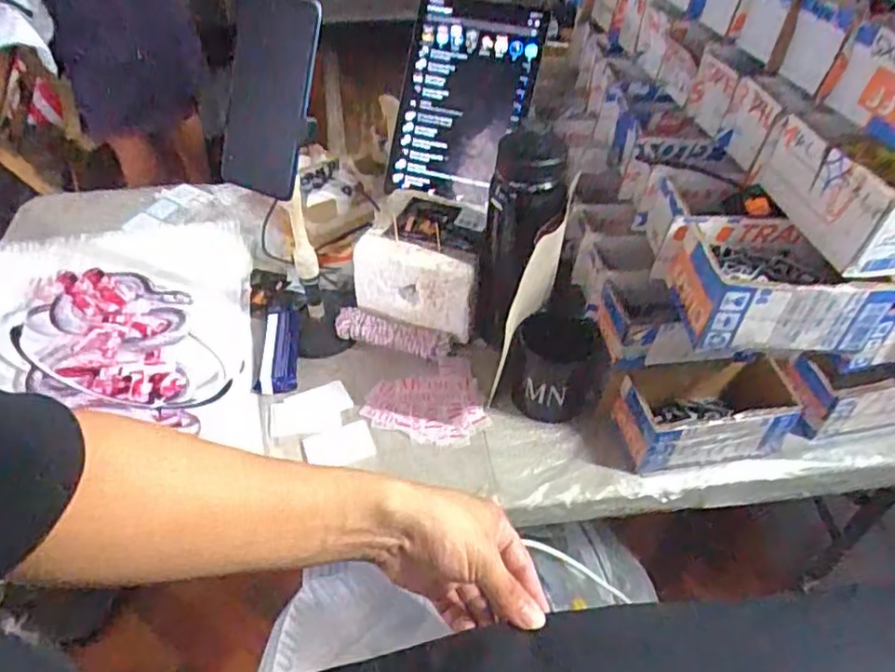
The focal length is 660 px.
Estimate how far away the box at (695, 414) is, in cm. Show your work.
Endpoints: (615, 425), (794, 397)
Actual span ~ 18.8 cm
Span in pixels = sqrt((794 - 615)**2 + (425 - 397)**2) = 181 px
Depth = focal length * actual span / span in pixels = 660 * 18.8 / 181 = 68.6 cm
